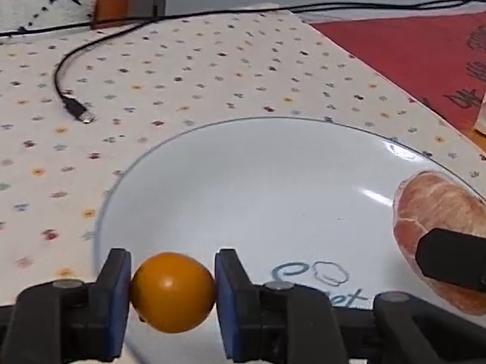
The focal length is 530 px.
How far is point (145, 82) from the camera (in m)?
0.42
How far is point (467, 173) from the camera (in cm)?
33.7
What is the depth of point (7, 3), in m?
0.72
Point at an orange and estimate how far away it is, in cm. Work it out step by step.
Pixel: (171, 291)
Endpoints: (136, 272), (208, 312)
Size in pixels = sqrt((208 - 136)^2 + (312 - 272)^2) = 82 px
True size: about 2.2 cm
Depth = focal length * true size / size in pixels = 530 * 2.2 / 82 = 14.2 cm
